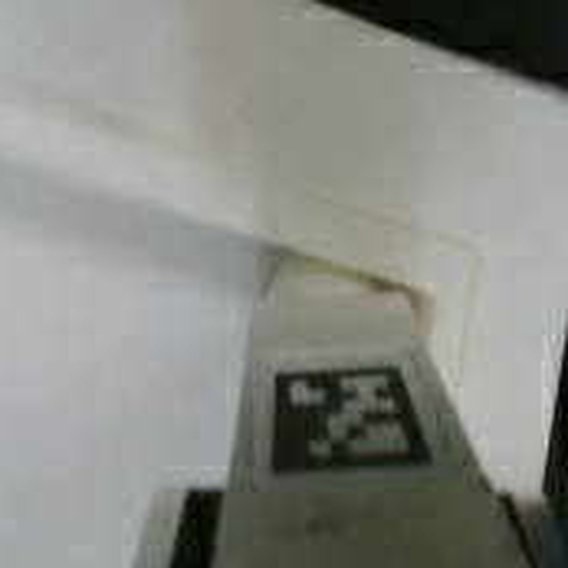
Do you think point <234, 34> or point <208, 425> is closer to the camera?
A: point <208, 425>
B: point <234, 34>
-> B
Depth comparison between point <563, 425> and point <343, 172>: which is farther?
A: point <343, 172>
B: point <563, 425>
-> B
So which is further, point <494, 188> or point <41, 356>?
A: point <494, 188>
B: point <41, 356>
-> B
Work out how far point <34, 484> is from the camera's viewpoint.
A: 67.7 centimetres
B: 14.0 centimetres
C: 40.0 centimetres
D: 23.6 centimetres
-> B
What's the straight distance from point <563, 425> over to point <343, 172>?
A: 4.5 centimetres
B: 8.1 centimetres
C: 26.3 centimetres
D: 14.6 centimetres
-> B
